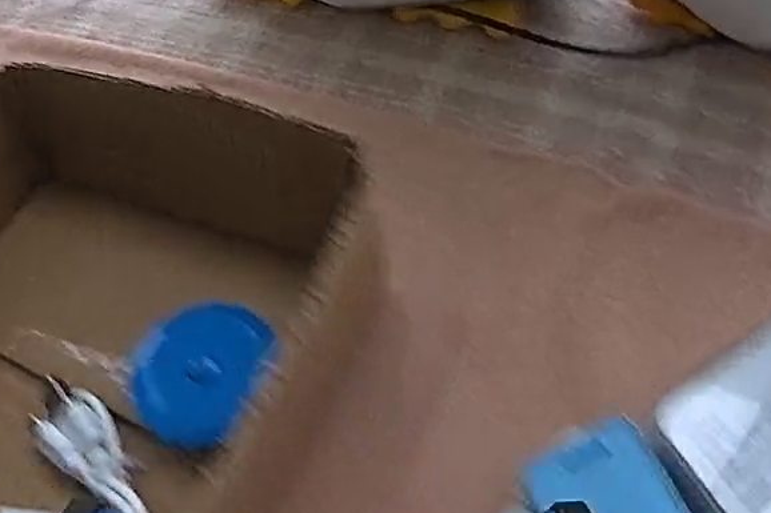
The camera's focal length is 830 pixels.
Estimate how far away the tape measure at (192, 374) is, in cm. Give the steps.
Physical size ~ 5.0 cm
Edges: (157, 438), (233, 302)
Size in the image = sqrt((233 - 157)**2 + (438 - 302)**2) = 156 px
Distance = focal length * physical size / size in the image = 830 * 5.0 / 156 = 26.6 cm
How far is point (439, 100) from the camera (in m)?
0.335
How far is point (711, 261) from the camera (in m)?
0.270
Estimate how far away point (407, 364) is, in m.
0.269
